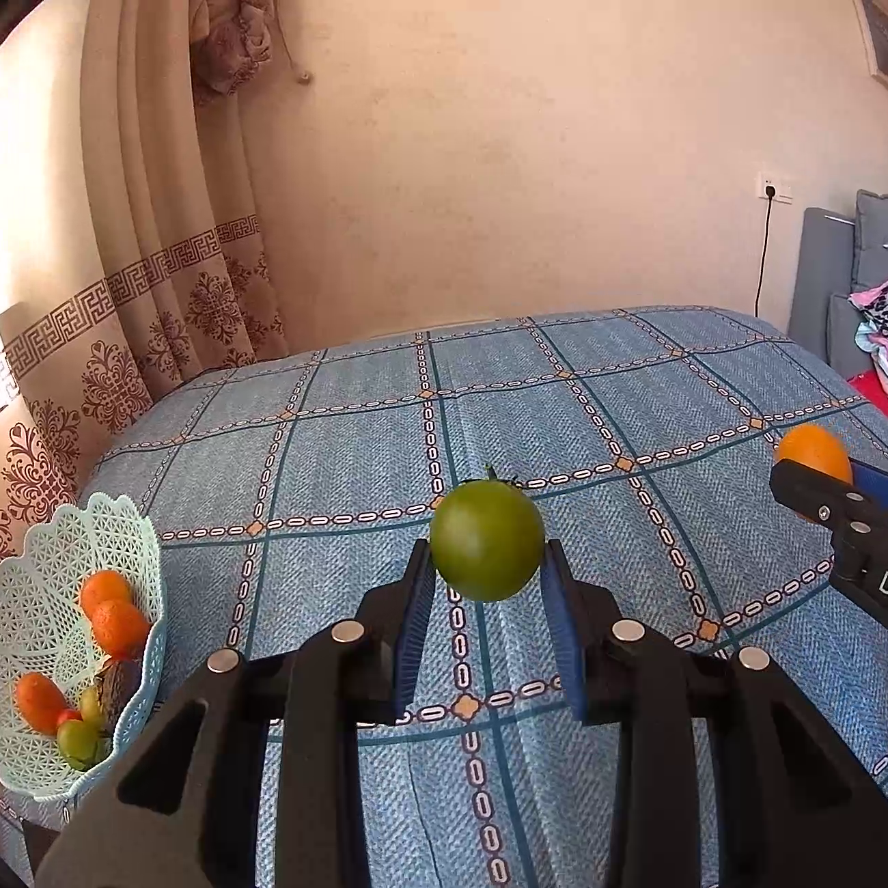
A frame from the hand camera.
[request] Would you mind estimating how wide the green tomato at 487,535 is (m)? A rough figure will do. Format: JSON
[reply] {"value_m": 0.03}
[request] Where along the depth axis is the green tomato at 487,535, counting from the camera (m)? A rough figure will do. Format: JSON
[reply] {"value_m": 0.10}
